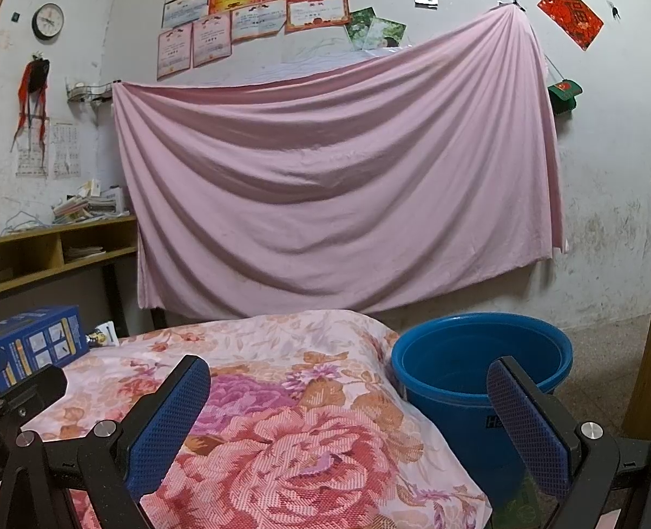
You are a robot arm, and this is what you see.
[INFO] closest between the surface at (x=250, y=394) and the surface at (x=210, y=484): the surface at (x=210, y=484)
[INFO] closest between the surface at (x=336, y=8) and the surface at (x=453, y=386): the surface at (x=453, y=386)
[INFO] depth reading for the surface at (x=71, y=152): 118 centimeters
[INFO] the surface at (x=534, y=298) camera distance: 123 centimeters
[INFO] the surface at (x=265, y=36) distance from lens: 117 centimeters
